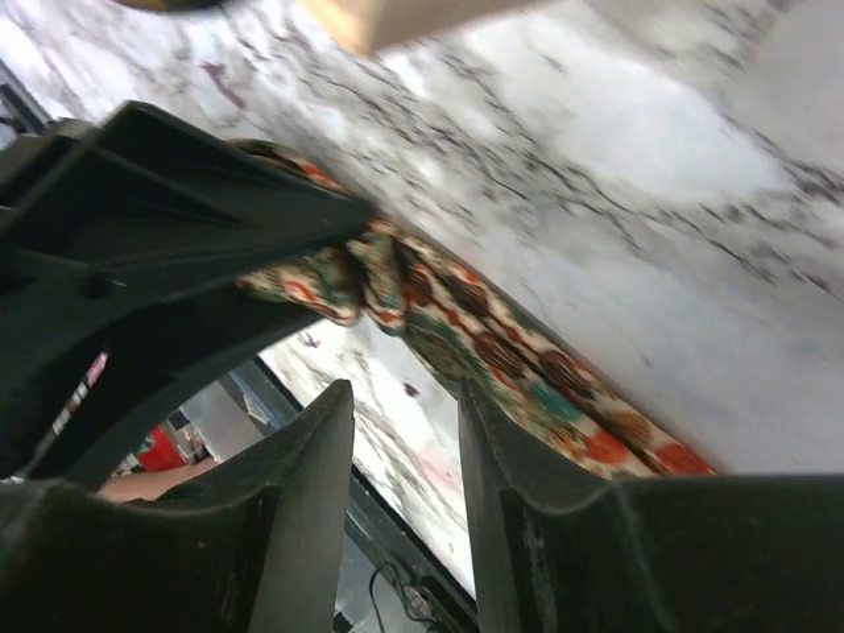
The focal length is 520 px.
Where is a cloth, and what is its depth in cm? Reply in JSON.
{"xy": [423, 297], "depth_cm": 17.2}
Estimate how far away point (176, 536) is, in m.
0.045
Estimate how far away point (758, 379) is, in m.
0.109
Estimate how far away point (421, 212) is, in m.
0.159
